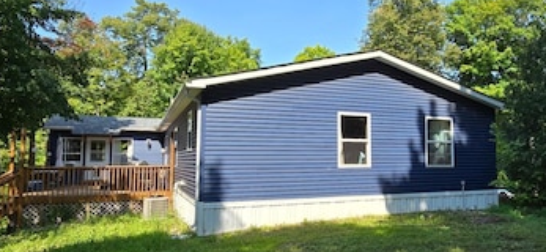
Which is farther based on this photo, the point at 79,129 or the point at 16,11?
the point at 79,129

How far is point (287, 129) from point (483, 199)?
19.6 feet

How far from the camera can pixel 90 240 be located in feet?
30.0

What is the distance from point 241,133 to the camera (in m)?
9.59

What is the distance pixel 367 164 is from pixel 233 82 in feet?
12.3

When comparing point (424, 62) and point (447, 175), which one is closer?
point (447, 175)

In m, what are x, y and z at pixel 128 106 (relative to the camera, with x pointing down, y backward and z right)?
(-1.31, -31.00, -9.39)

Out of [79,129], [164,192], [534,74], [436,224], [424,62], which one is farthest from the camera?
[424,62]

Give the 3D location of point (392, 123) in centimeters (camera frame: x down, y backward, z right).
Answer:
(-6, -1081, 302)

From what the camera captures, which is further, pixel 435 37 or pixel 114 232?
pixel 435 37

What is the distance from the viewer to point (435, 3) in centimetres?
2722

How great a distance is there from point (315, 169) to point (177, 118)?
18.8ft

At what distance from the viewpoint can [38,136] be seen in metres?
26.5

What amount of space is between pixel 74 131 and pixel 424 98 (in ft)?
47.7

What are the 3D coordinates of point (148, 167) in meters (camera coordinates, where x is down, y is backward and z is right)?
(1.19, -13.24, -3.46)

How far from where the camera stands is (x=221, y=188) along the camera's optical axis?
9.35m

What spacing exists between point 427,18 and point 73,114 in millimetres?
20797

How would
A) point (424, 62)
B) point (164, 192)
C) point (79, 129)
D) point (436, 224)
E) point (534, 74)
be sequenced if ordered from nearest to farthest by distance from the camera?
point (436, 224), point (534, 74), point (164, 192), point (79, 129), point (424, 62)

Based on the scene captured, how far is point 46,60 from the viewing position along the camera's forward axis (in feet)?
44.8

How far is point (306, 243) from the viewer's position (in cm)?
743

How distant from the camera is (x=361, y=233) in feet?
26.1

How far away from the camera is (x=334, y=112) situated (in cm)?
1041

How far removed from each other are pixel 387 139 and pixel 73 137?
14.7 metres
